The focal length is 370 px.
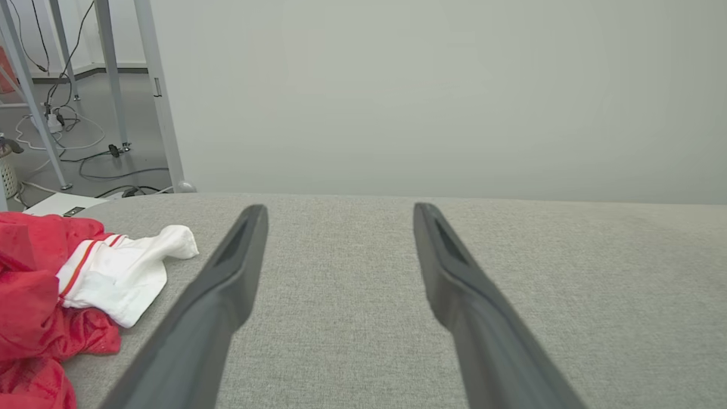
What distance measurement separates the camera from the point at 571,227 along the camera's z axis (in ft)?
1.43

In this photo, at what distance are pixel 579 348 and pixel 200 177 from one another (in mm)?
679

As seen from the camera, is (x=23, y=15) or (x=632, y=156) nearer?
(x=632, y=156)

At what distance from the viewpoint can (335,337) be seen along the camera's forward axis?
276mm

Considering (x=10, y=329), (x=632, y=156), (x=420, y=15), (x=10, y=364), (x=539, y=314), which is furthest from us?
(x=632, y=156)

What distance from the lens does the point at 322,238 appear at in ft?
1.25

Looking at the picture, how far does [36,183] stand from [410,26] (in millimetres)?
1365

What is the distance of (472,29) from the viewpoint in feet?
1.91

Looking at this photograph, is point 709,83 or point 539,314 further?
point 709,83

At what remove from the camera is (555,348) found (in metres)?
0.28

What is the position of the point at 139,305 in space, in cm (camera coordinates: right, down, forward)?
(-17.2, 7.8, 26.8)

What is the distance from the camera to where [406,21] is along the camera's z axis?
1.887 ft

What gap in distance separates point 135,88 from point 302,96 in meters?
2.43

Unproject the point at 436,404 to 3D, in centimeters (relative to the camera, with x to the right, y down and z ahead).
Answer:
(4.5, 12.6, 24.0)

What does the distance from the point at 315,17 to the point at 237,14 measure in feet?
0.42

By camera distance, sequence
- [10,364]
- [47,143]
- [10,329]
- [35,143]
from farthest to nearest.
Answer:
1. [35,143]
2. [47,143]
3. [10,364]
4. [10,329]

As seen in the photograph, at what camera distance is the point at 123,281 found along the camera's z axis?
0.29 meters

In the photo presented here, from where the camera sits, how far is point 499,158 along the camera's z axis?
69.5cm

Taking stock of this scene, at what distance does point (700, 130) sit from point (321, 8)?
676 millimetres

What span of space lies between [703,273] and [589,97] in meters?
0.36

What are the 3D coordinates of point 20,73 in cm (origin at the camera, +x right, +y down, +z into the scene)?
(-103.8, -39.7, 97.3)

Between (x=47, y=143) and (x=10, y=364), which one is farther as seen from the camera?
(x=47, y=143)

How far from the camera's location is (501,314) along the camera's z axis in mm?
72
